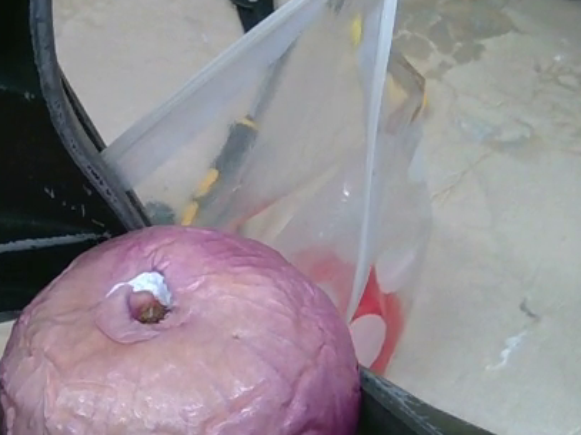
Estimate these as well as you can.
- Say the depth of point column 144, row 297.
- Approximately 0.114 m.
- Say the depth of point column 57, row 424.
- Approximately 0.098 m.
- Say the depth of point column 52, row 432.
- Approximately 0.098 m.
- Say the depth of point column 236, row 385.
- Approximately 0.104 m.
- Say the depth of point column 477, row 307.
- Approximately 0.371 m.
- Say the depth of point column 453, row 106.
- Approximately 0.414 m.
